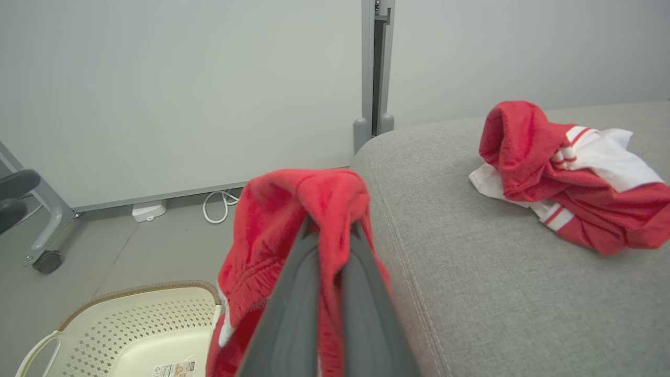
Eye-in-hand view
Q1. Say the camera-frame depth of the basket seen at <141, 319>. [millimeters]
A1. about 484 millimeters

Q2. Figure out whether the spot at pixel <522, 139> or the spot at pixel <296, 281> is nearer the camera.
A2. the spot at pixel <296, 281>

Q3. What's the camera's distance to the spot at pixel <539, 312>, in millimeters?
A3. about 184 millimeters

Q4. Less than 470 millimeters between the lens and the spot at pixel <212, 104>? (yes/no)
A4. no

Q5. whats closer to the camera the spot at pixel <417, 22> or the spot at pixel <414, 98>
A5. the spot at pixel <417, 22>

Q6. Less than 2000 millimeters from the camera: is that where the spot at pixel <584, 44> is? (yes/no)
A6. yes

